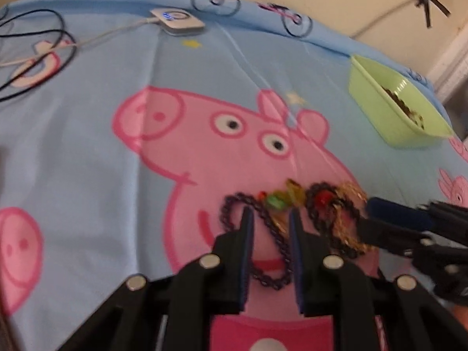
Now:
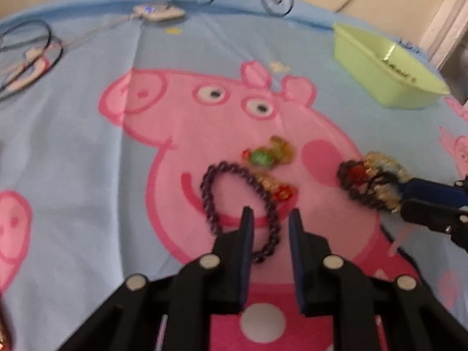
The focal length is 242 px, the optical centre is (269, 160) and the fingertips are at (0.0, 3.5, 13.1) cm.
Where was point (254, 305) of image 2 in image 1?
[261, 340]
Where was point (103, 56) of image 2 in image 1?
[118, 65]
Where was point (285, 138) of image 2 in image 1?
[299, 181]
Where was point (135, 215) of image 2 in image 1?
[153, 254]
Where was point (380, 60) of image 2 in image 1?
[390, 96]
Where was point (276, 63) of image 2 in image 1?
[292, 93]
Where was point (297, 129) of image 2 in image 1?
[311, 171]
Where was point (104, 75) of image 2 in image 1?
[119, 88]
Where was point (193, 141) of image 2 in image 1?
[211, 177]
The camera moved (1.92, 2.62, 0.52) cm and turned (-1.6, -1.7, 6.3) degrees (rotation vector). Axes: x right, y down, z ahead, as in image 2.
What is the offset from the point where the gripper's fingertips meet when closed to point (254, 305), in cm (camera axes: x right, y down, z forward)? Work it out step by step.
In image 1: (261, 340)
Lens distortion: too large to triangulate
Estimated depth ≈ 11.3 cm
Right of the camera ≈ -0.8 cm
Down from the camera ≈ 7.8 cm
From the fingertips = (right, down, depth) - fingertips = (-0.8, 7.8, 11.3) - (0.0, 3.5, 13.1) = (-0.8, 4.3, -1.8) cm
Would closing now pinch that exact spot? no
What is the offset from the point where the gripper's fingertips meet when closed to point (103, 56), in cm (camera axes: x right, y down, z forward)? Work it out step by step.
In image 1: (118, 65)
Lens distortion: too large to triangulate
Estimated depth ≈ 20.5 cm
Right of the camera ≈ -18.7 cm
Down from the camera ≈ -11.6 cm
From the fingertips = (right, down, depth) - fingertips = (-18.7, -11.6, 20.5) - (0.0, 3.5, 13.1) = (-18.7, -15.1, 7.4) cm
Would closing now pinch that exact spot? no
